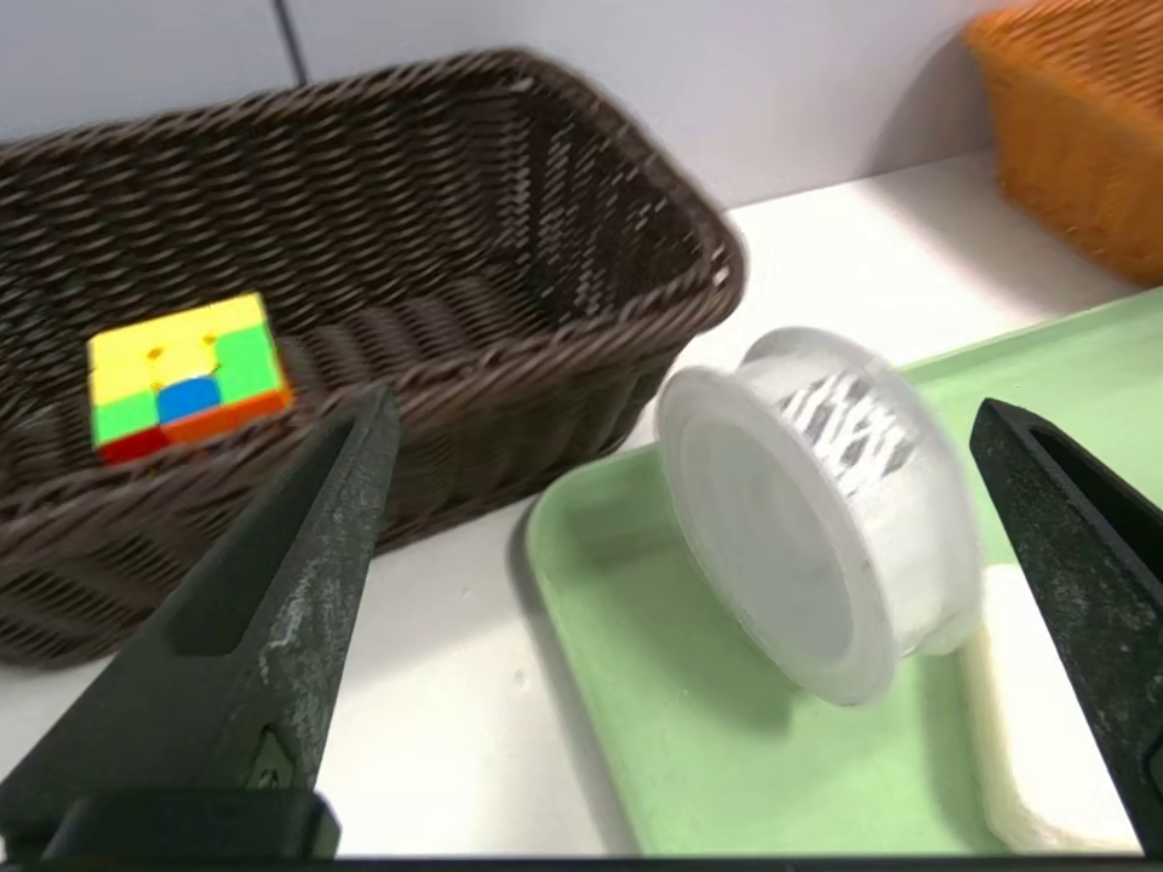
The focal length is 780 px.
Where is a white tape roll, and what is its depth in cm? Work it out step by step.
Location: (815, 480)
Endpoints: (739, 368), (916, 650)
Size in the image = √((916 − 739)² + (650 − 368)²) = 333 px
Actual size ≈ 8.6 cm
Distance from the camera = focal length × actual size / size in the image = 780 × 8.6 / 333 = 20.1 cm
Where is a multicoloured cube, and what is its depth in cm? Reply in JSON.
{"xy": [185, 367], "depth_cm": 25.4}
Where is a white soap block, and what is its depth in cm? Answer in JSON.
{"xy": [1047, 789], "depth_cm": 19.9}
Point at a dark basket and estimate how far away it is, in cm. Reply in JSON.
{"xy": [487, 258], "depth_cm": 38.3}
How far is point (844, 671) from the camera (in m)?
0.21
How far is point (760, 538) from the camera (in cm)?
23.3
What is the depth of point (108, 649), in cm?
26.1
